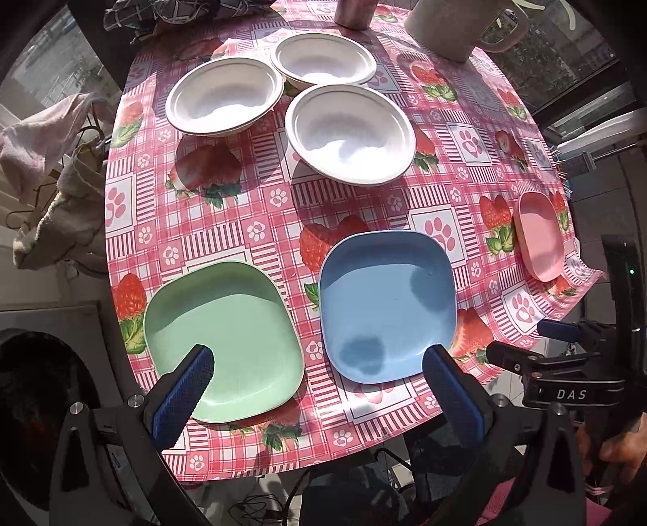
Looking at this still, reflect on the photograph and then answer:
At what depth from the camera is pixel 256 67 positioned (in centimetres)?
22.3

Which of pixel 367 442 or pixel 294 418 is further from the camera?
pixel 294 418

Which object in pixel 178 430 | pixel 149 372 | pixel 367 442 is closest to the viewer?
pixel 178 430

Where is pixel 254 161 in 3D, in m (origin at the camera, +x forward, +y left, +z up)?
(0.256, 0.072, 0.128)

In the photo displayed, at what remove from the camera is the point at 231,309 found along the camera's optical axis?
235mm

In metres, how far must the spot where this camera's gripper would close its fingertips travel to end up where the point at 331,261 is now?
0.129

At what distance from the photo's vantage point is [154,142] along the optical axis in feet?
0.782

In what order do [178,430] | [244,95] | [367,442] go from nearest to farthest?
[178,430] → [367,442] → [244,95]

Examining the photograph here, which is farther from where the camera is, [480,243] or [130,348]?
[480,243]

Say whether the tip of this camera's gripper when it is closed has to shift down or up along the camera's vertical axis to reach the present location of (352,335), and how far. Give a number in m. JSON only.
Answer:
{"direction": "down", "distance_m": 0.030}

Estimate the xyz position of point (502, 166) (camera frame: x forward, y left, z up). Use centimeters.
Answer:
(31.0, -31.8, 18.5)

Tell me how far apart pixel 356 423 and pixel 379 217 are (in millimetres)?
223

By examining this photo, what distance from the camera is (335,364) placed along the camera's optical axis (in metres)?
0.232

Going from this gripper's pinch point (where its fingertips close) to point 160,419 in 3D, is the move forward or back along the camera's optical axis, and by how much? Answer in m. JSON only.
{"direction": "back", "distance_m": 0.071}

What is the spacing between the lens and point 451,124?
0.983 ft

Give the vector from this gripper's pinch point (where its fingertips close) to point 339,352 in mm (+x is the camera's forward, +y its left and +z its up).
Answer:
(117, -22, -46)

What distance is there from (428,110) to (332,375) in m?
0.397

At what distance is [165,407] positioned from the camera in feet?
0.213

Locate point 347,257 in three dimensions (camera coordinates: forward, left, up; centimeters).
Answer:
(25.7, -3.1, 1.7)

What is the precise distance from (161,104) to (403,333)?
0.447 m

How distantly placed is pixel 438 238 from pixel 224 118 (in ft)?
1.009

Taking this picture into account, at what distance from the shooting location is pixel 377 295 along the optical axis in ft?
0.857

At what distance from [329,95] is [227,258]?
0.217 metres

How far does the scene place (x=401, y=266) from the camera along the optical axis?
267mm

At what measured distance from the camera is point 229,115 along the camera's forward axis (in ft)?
0.832

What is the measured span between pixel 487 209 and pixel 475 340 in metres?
0.189
